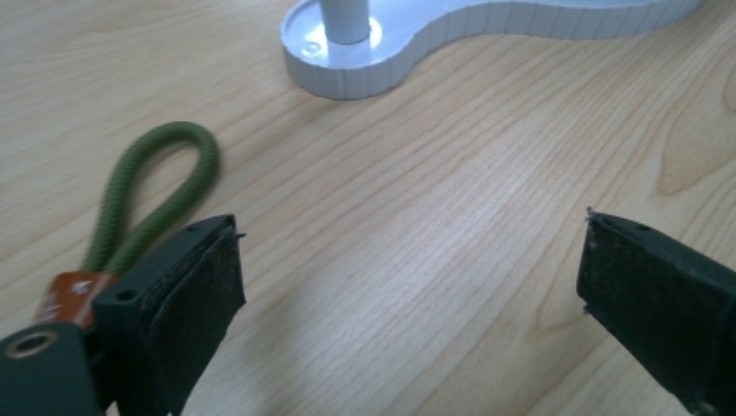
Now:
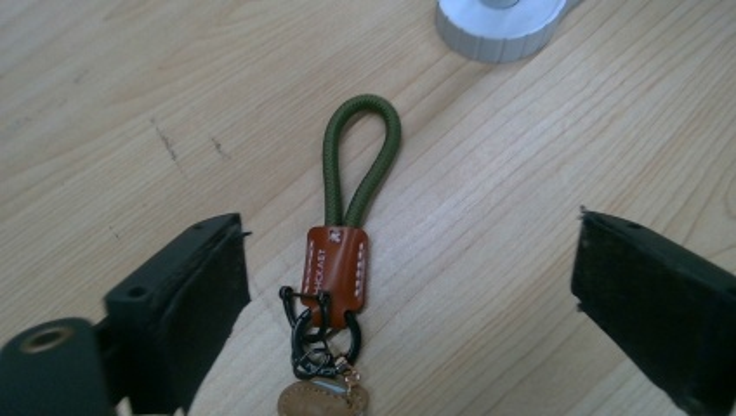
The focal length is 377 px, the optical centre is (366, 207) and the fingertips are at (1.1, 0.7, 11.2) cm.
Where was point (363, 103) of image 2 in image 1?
[176, 131]
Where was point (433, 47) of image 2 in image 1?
[278, 83]
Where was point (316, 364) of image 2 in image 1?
out of view
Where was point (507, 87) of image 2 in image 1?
[351, 123]
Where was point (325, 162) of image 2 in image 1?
[105, 201]
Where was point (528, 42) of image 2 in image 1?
[372, 76]
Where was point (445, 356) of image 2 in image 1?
out of view
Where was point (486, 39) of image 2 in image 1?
[323, 68]
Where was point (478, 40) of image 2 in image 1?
[315, 70]
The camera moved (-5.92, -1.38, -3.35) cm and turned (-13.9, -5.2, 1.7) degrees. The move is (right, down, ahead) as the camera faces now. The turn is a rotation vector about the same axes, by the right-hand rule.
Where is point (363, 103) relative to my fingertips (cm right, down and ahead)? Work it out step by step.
Same point in image 1: (176, 131)
Lens distortion: small
With the camera's turn undone = (176, 131) rotated by (13.9, 5.2, -1.7) degrees = (201, 40)
Shift in x = 201 - 363 = -162 px
Pixels from centre = 201 - 366 = -165 px
Depth = (focal length * move right - pixels from centre * move ahead) / shift = (377 * (-5.92) - (-165) * (-3.35)) / (-162) = (-2231.84 - 552.75) / (-162) = -2784.59 / (-162) = 17.2 cm
Right of the camera = (x - centre x) * depth / focal length = (363 - 366) * 17.2 / 377 = -0.1 cm
Down from the camera = (y - centre y) * depth / focal length = (103 - 207) * 17.2 / 377 = -4.7 cm
From the fingertips = (right, down, depth) - fingertips = (-0.1, -4.7, 17.2) - (1.1, 0.7, 11.2) = (-1.2, -5.4, 6.0) cm
Between the fingers? no
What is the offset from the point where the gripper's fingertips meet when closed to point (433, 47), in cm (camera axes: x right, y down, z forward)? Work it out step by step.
Same point in image 1: (278, 83)
Lens distortion: small
With the camera's turn undone = (278, 83) rotated by (13.9, 5.2, -1.7) degrees = (300, -23)
Shift in x = 300 - 433 = -133 px
Pixels from centre = 300 - 366 = -66 px
Depth = (focal length * move right - pixels from centre * move ahead) / shift = (377 * (-5.92) - (-66) * (-3.35)) / (-133) = (-2231.84 - 221.1) / (-133) = -2452.94 / (-133) = 18.4 cm
Right of the camera = (x - centre x) * depth / focal length = (433 - 366) * 18.4 / 377 = 3.3 cm
Down from the camera = (y - centre y) * depth / focal length = (47 - 207) * 18.4 / 377 = -7.8 cm
From the fingertips = (right, down, depth) - fingertips = (3.3, -7.8, 18.4) - (1.1, 0.7, 11.2) = (2.2, -8.5, 7.2) cm
Between the fingers? no
